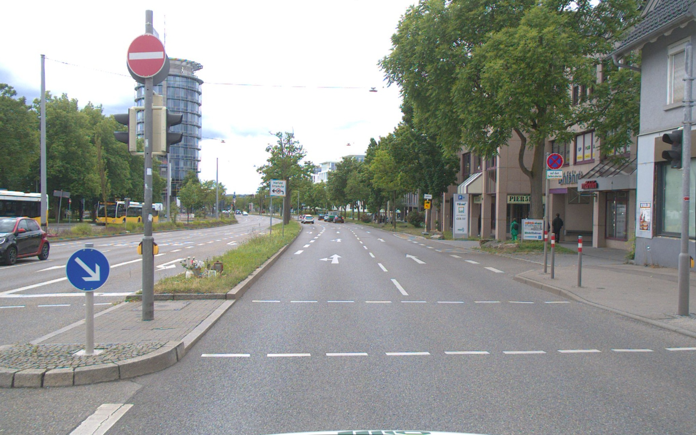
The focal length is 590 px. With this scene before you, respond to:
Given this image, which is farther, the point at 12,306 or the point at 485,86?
the point at 485,86

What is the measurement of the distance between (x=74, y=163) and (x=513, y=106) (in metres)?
68.7

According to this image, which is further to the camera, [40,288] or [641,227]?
[641,227]

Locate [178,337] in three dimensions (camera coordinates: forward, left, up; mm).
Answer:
(6937, 2075, -1393)

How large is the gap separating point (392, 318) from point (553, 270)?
28.9ft

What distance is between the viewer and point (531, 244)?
25339mm

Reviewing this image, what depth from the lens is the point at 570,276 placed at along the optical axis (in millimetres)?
14654

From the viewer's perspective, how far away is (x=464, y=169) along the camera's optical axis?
49.3 m

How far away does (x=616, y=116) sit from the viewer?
21.8 m

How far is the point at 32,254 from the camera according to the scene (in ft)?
67.8

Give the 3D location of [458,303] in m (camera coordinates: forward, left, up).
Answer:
(10.69, -1.91, -1.57)

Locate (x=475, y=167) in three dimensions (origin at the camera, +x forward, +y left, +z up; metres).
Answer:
(45.52, -9.50, 3.46)

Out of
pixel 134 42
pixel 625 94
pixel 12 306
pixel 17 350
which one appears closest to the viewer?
pixel 17 350

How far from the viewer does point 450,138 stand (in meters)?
27.7

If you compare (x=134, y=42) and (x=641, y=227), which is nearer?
(x=134, y=42)

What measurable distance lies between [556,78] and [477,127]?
3571 millimetres

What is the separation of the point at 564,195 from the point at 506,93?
18.1 metres

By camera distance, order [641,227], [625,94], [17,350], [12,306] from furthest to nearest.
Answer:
1. [625,94]
2. [641,227]
3. [12,306]
4. [17,350]

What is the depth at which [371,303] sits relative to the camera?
10485 mm

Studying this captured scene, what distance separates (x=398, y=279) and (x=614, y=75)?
13.6 meters

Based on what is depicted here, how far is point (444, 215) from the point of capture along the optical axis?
56.9 metres

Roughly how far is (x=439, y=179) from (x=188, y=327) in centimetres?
3945

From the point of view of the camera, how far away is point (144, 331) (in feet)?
24.6
